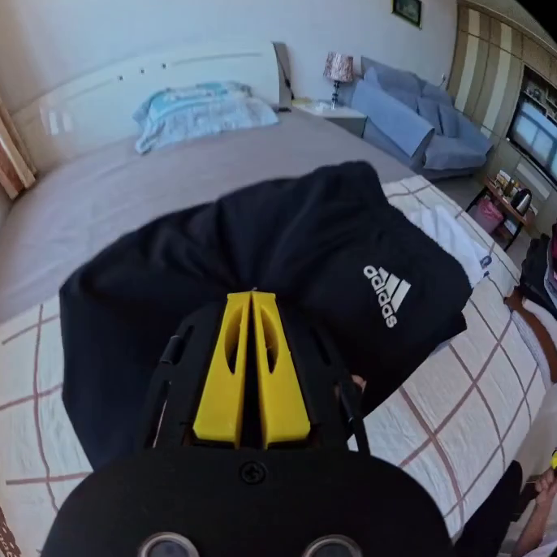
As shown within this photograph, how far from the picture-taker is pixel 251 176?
0.956m

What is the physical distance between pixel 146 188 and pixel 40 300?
2.104 feet

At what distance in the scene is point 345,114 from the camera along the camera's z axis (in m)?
1.901

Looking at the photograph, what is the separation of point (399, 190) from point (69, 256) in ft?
3.678

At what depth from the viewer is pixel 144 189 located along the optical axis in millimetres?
861

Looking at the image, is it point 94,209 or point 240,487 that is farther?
point 94,209

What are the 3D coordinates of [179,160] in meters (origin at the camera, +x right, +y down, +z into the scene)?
(-0.491, -0.631, 1.031)

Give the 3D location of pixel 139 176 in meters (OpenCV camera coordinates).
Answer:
(-0.670, -0.527, 0.935)

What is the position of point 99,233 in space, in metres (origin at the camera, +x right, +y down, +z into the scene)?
(-0.665, -0.187, 0.678)

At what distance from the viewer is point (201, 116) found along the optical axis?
3.890 ft

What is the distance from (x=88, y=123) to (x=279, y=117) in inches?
63.44

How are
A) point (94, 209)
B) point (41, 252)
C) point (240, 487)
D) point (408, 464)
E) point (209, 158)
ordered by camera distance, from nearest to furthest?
point (240, 487) < point (408, 464) < point (41, 252) < point (94, 209) < point (209, 158)

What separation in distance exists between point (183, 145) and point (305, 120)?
37.63 inches

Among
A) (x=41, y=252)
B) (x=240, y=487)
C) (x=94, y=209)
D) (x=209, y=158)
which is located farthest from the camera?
(x=209, y=158)

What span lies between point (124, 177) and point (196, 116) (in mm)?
622

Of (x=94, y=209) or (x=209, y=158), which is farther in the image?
(x=209, y=158)

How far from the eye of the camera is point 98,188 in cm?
87.6

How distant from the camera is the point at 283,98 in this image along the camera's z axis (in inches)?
72.76

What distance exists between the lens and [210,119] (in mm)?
1216

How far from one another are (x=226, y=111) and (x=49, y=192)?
1260mm

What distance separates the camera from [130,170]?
0.980 meters

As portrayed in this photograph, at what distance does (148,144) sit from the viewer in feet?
3.626
